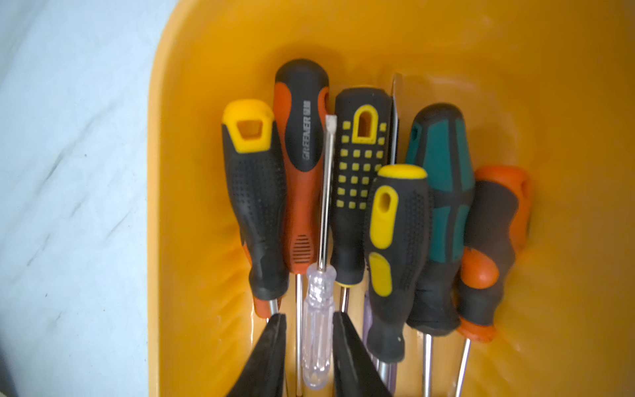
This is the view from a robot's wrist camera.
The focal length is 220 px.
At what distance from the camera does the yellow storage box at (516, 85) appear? 9.7 cm from the camera.
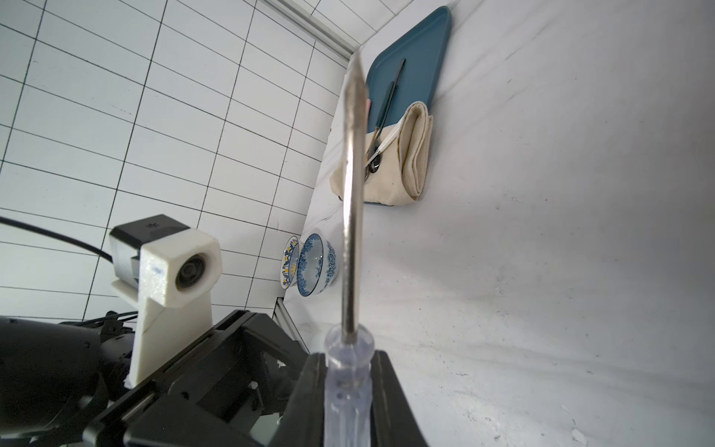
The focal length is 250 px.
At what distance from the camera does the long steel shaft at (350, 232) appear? 6.9 cm from the camera.
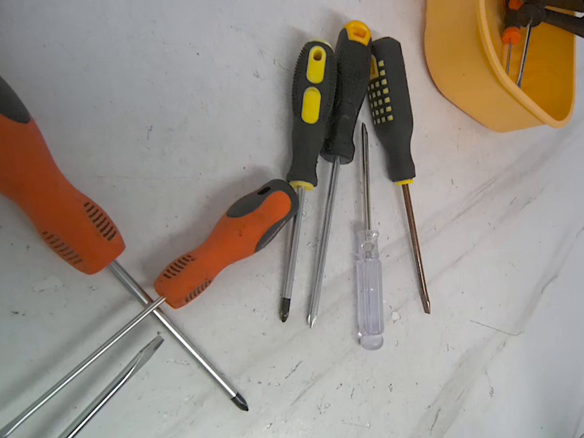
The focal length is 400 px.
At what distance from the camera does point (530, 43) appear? 39.4 cm from the camera.
